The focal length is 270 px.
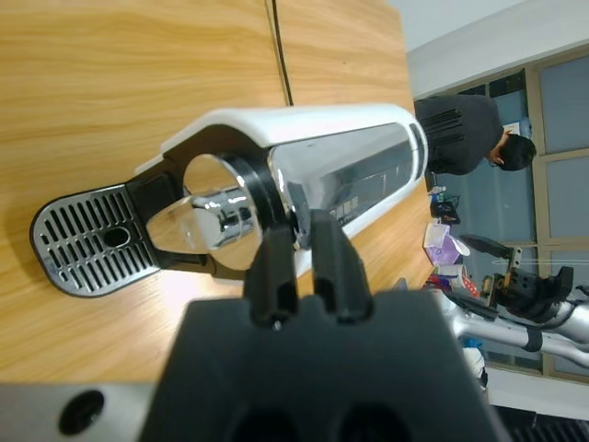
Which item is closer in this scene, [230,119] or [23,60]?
[230,119]

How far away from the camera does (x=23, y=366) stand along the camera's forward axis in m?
0.205

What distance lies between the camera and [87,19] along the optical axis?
239mm

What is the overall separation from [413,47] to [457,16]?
32.2 cm

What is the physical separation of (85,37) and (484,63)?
7.130 feet

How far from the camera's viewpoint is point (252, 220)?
0.447ft

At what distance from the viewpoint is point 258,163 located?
131mm

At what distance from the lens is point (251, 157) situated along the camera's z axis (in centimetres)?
13.1

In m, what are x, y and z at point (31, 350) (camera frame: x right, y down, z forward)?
(-0.213, 0.088, 0.210)

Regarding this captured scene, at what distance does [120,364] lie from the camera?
0.842 ft

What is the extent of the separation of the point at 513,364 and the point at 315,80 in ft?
11.691

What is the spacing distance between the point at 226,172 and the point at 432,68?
2.255 metres

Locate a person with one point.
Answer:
(464, 133)

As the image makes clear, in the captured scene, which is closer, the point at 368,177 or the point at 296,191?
the point at 296,191

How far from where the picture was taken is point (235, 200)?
13.2cm

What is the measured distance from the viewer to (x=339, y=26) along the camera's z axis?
1.791 feet

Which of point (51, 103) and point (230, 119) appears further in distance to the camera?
point (51, 103)

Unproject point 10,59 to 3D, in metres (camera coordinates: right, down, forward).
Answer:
(-0.227, -0.141, 0.200)
